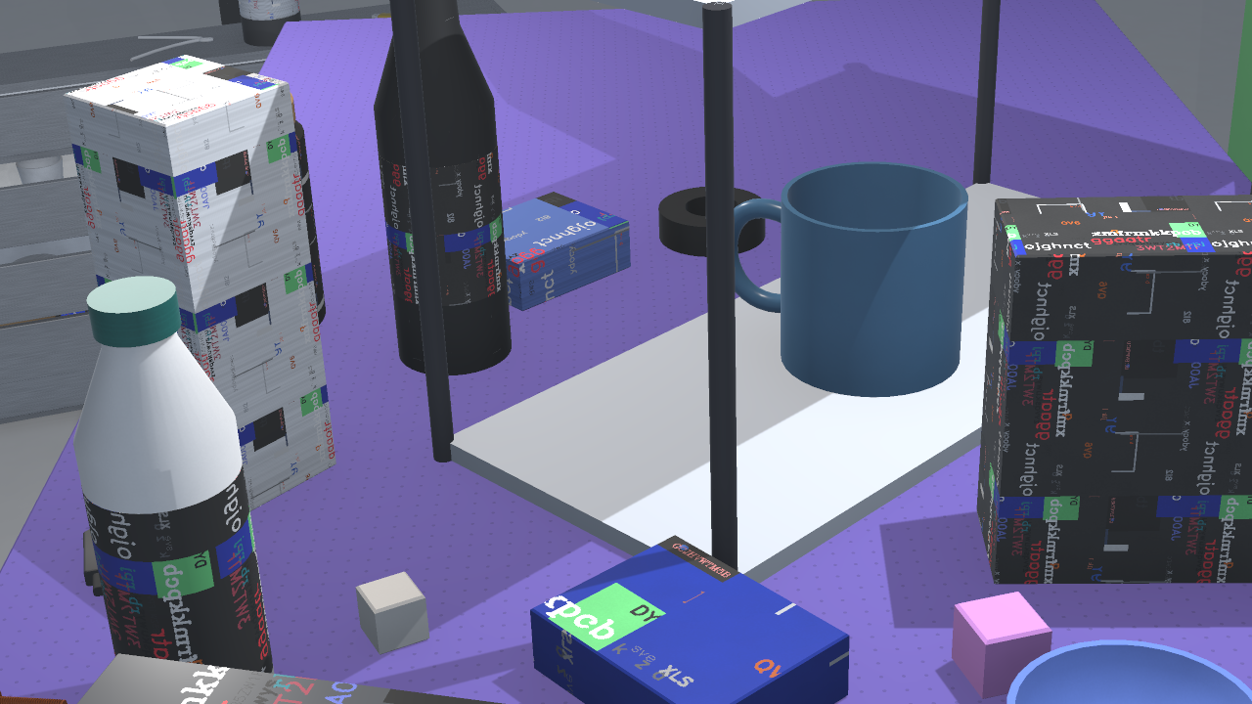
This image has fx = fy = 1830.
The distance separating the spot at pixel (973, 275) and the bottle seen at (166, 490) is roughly 52.5 cm.
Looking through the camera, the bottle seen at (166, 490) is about 63.4 cm away.
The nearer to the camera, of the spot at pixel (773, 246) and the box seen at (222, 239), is the box seen at (222, 239).
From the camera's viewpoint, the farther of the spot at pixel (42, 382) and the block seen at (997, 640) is the spot at pixel (42, 382).
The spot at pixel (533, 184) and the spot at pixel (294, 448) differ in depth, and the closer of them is the spot at pixel (294, 448).
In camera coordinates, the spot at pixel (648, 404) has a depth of 89.4 cm.
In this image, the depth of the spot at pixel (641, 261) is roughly 107.0 cm.
